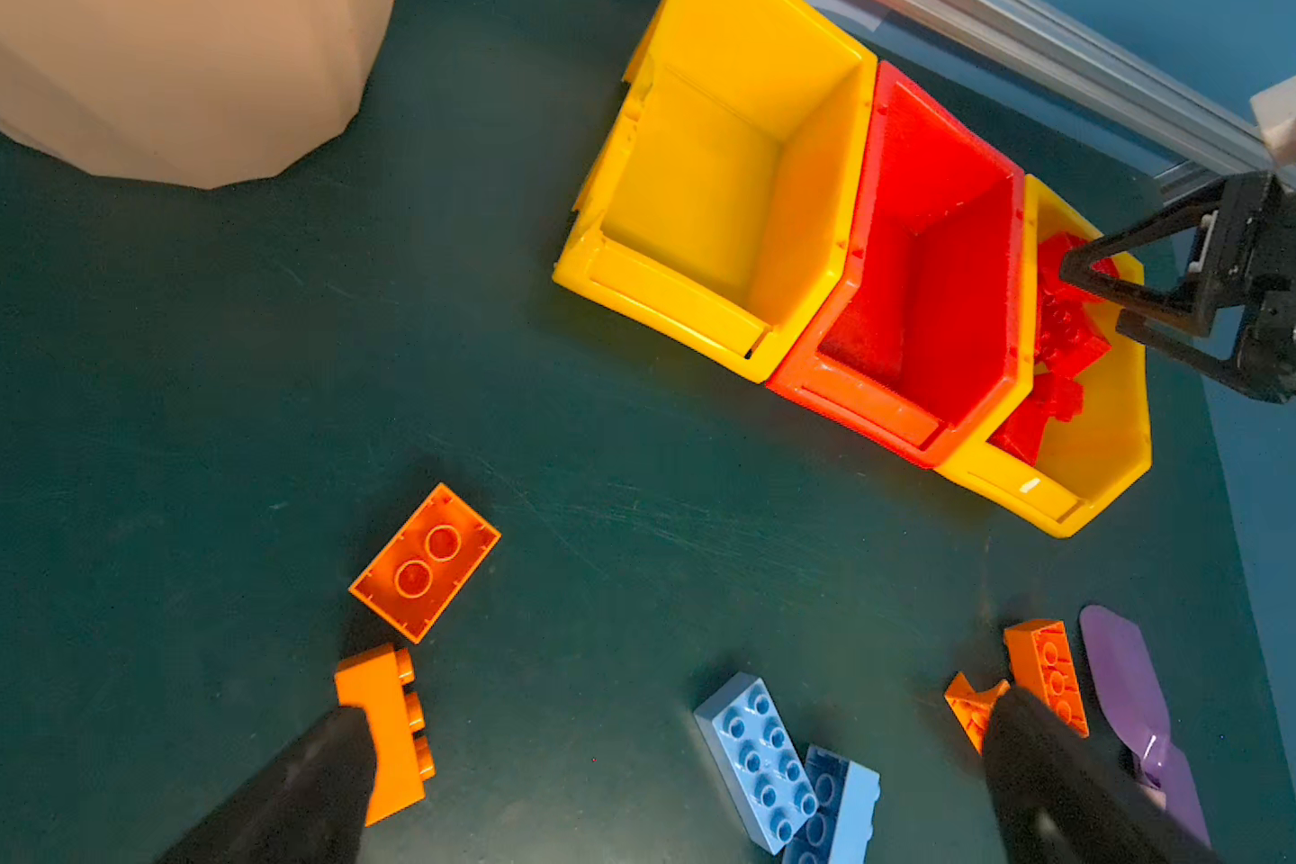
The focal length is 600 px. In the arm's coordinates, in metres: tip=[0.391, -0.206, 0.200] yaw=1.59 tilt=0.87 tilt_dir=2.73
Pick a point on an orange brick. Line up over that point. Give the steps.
Orange brick: at (373, 678)
Spot straight below the gripper: (465, 638)
Gap right in the image ≈ -0.035 m
Gap up in the image ≈ -0.008 m
Image right, in the arm's axes = (cos(yaw), sin(yaw)) = (cos(1.59), sin(1.59)) = (-0.019, 1.000)
Image up, in the arm's axes = (-sin(yaw), cos(yaw)) = (-1.000, -0.019)
Move = gap right × image right + gap up × image up = -0.035 × (-0.019, 1.000) + (-0.008) × (-1.000, -0.019) = (0.009, -0.035) m
Target = tip + move = (0.391, -0.206) + (0.009, -0.035) = (0.400, -0.241) m
Length of the move = √(0.009² + (-0.035)²) = 0.036 m
Lined up before moving (within 0.02 m)? 0.036 ≥ 0.02, so no
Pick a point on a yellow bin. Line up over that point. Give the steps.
Yellow bin: at (715, 198)
Spot straight below the gripper: (465, 638)
Gap right in the image ≈ 0.119 m
Gap up in the image ≈ 0.221 m
Image right, in the arm's axes = (cos(yaw), sin(yaw)) = (cos(1.59), sin(1.59)) = (-0.019, 1.000)
Image up, in the arm's axes = (-sin(yaw), cos(yaw)) = (-1.000, -0.019)
Move = gap right × image right + gap up × image up = 0.119 × (-0.019, 1.000) + 0.221 × (-1.000, -0.019) = (-0.223, 0.115) m
Target = tip + move = (0.391, -0.206) + (-0.223, 0.115) = (0.168, -0.091) m
Length of the move = √((-0.223)² + 0.115²) = 0.251 m
Lined up before moving (within 0.02 m)? 0.251 ≥ 0.02, so no
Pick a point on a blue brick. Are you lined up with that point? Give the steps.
Blue brick: at (740, 723)
Spot straight below the gripper: (465, 638)
Gap right in the image ≈ 0.120 m
Gap up in the image ≈ -0.037 m
Image right, in the arm's axes = (cos(yaw), sin(yaw)) = (cos(1.59), sin(1.59)) = (-0.019, 1.000)
Image up, in the arm's axes = (-sin(yaw), cos(yaw)) = (-1.000, -0.019)
Move = gap right × image right + gap up × image up = 0.120 × (-0.019, 1.000) + (-0.037) × (-1.000, -0.019) = (0.035, 0.121) m
Target = tip + move = (0.391, -0.206) + (0.035, 0.121) = (0.426, -0.085) m
Length of the move = √(0.035² + 0.121²) = 0.126 m
Lined up (within 0.02 m)? 0.126 ≥ 0.02, so no
